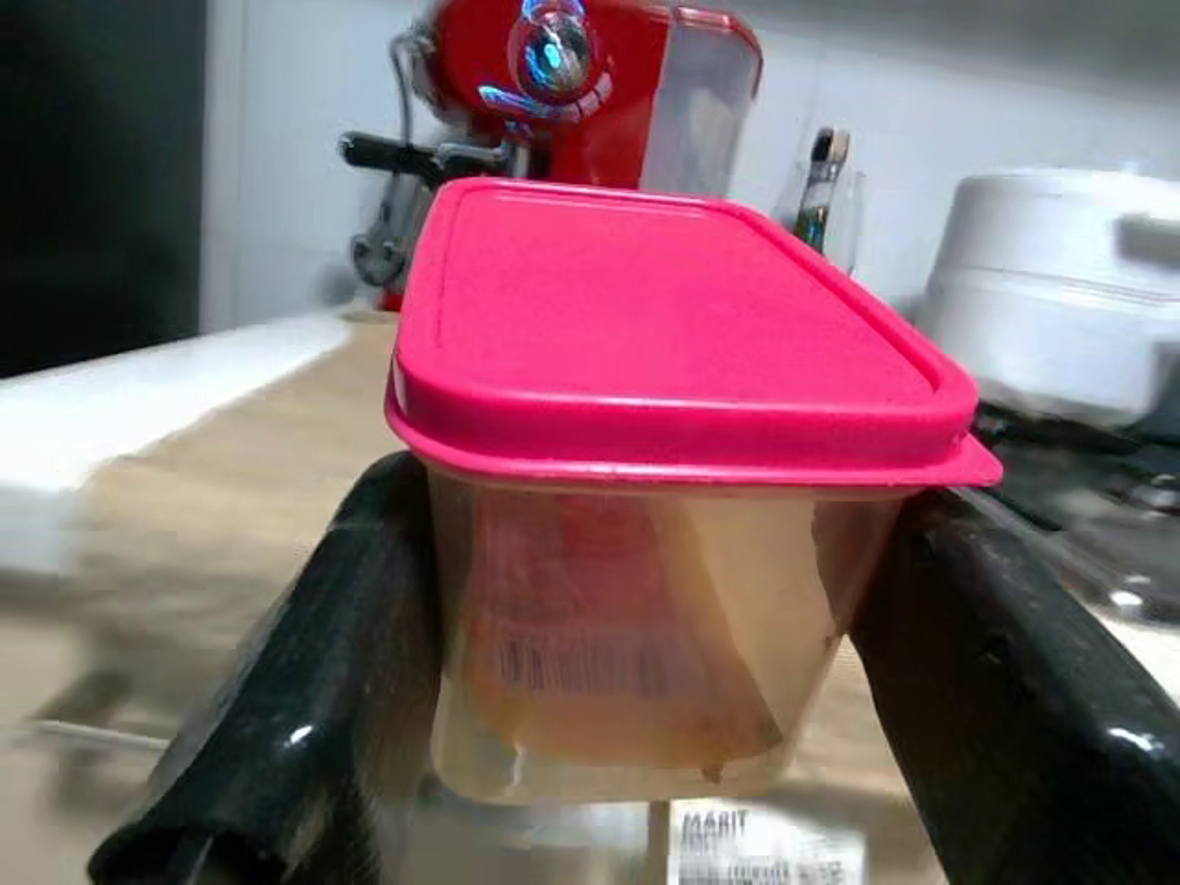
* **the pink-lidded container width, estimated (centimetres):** 5.6
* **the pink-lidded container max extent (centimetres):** 10.7
